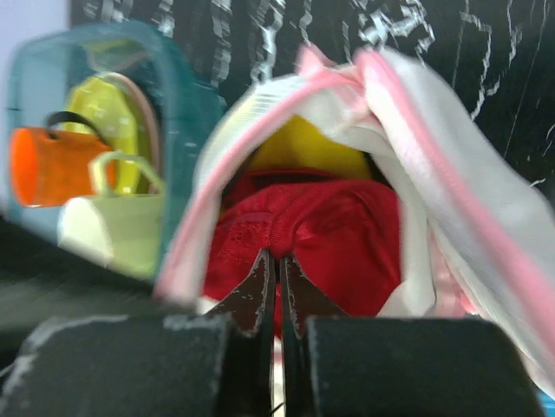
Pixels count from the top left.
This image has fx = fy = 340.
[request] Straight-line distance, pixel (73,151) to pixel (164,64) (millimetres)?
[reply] I get 186 millimeters.
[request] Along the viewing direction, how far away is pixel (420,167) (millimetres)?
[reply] 131 millimeters from the camera.
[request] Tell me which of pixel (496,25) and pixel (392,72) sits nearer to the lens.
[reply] That's pixel (392,72).
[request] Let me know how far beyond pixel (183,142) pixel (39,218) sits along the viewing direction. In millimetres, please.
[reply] 233 millimeters farther.
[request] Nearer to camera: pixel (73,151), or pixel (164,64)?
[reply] Pixel (164,64) is nearer the lens.
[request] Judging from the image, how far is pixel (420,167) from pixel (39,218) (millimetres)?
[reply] 535 millimeters
